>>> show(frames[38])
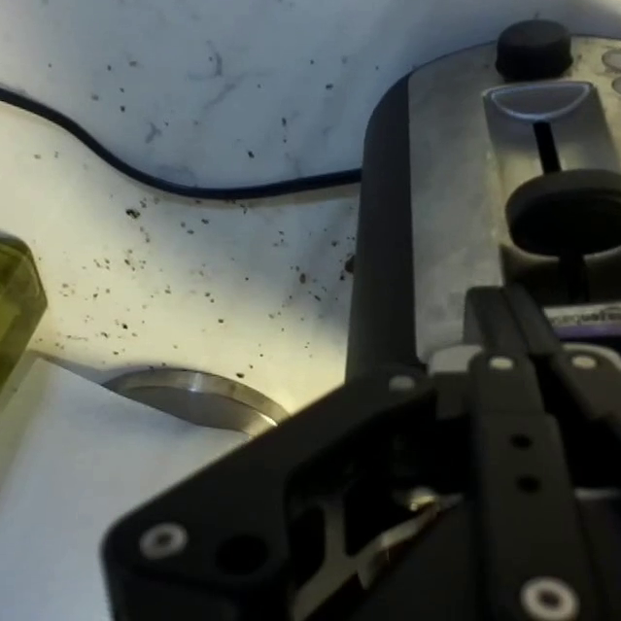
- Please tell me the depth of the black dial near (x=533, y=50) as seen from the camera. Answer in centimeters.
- 26.6 centimetres.
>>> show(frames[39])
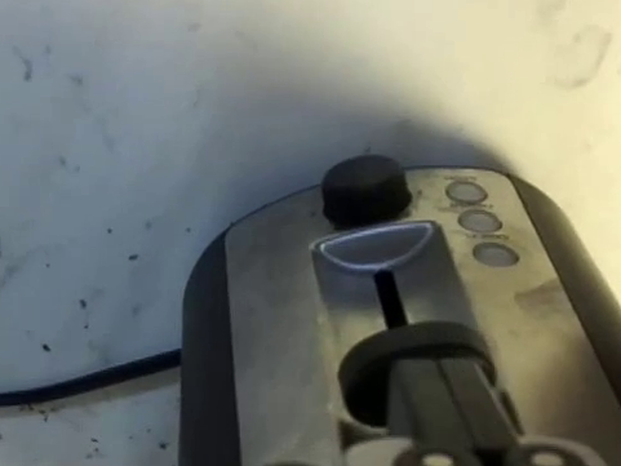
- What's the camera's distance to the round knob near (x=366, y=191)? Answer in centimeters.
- 30.1 centimetres.
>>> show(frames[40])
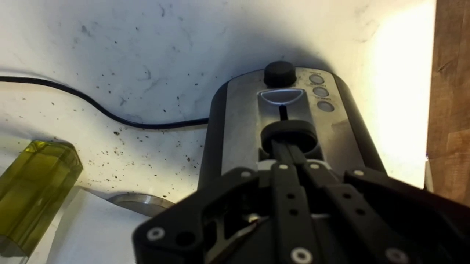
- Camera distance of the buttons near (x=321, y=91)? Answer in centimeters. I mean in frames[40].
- 23.1 centimetres.
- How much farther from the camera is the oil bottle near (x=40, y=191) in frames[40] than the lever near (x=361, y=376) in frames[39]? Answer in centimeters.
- 9.8 centimetres.
